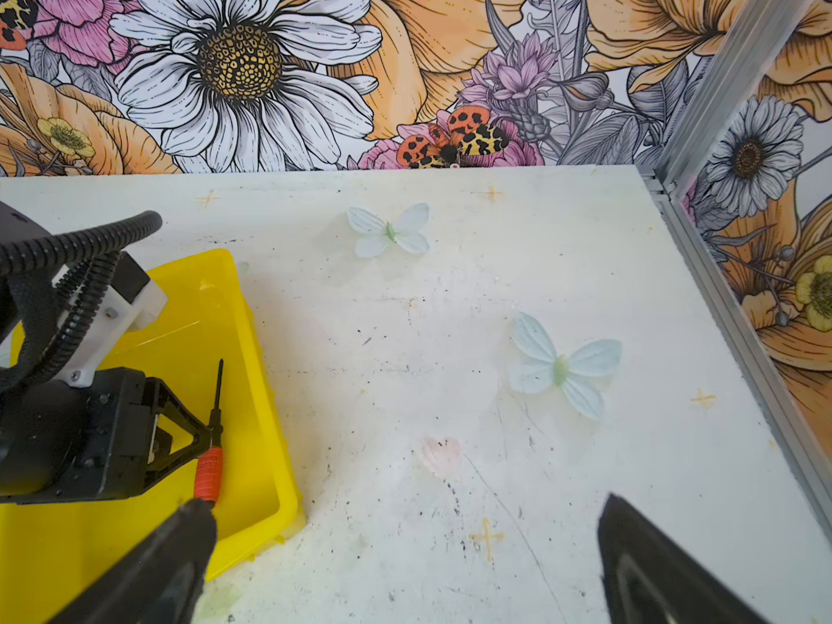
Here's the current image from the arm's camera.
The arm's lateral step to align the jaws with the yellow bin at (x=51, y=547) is 24.3 cm left.
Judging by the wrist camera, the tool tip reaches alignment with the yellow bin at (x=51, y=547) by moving down.
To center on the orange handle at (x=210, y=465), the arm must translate left.
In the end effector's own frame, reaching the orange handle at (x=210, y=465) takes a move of 15.1 cm left, 16.8 cm down and 16.1 cm forward.
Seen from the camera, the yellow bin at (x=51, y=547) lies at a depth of 27.1 cm.
